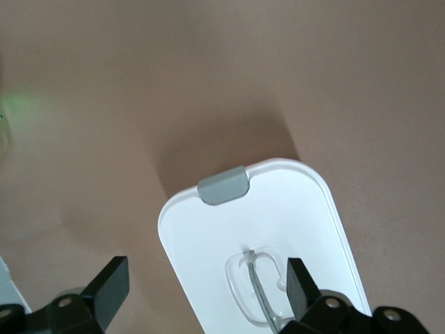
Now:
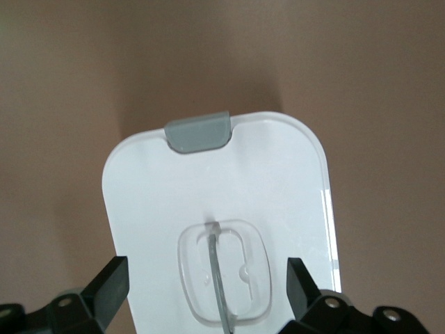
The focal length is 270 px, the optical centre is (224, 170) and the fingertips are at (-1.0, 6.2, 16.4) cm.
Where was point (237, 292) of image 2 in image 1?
[278, 299]
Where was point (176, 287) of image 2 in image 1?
[230, 301]
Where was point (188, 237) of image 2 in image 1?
[232, 264]
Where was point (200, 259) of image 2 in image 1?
[244, 279]
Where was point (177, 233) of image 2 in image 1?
[223, 263]
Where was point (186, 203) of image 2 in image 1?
[225, 240]
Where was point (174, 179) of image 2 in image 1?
[213, 224]
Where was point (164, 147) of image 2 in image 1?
[200, 202]
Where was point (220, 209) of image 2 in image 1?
[252, 241]
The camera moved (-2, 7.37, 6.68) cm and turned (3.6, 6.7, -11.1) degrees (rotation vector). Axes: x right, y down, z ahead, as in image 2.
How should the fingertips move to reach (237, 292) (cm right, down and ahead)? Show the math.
Same point in image 1: (278, 299)
Lens distortion: small
Without the rotation = (278, 299) rotated by (-3.6, -6.7, 11.1) degrees = (219, 324)
Disparity in y = 324 - 292 = 32 px
Pixels from centre = 324 - 170 = 154 px
Depth = (focal length * move down - pixels from centre * move ahead) / disparity = (270 * 7.37 - 154 * 6.68) / 32 = (1989.9 - 1028.72) / 32 = 961.18 / 32 = 30.0 cm
Right of the camera = (x - centre x) * depth / focal length = (237 - 224) * 30.0 / 270 = 1.4 cm
Down from the camera = (y - centre y) * depth / focal length = (292 - 170) * 30.0 / 270 = 13.6 cm
From the fingertips = (right, down, depth) - fingertips = (1.4, 13.6, 30.0) - (-1.0, 6.2, 16.4) = (2.4, 7.4, 13.6) cm
Would closing now pinch that exact spot? no
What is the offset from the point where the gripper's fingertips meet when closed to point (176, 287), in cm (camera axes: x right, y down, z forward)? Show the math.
Same point in image 1: (230, 301)
Lens distortion: small
Without the rotation = (230, 301) rotated by (-3.6, -6.7, 11.1) degrees = (170, 320)
Disparity in y = 320 - 287 = 33 px
Pixels from centre = 320 - 170 = 150 px
Depth = (focal length * move down - pixels from centre * move ahead) / disparity = (270 * 7.37 - 150 * 6.68) / 33 = (1989.9 - 1002) / 33 = 987.9 / 33 = 29.9 cm
Right of the camera = (x - centre x) * depth / focal length = (176 - 224) * 29.9 / 270 = -5.3 cm
Down from the camera = (y - centre y) * depth / focal length = (287 - 170) * 29.9 / 270 = 13.0 cm
From the fingertips = (right, down, depth) - fingertips = (-5.3, 13.0, 29.9) - (-1.0, 6.2, 16.4) = (-4.3, 6.8, 13.5) cm
Would closing now pinch that exact spot? no
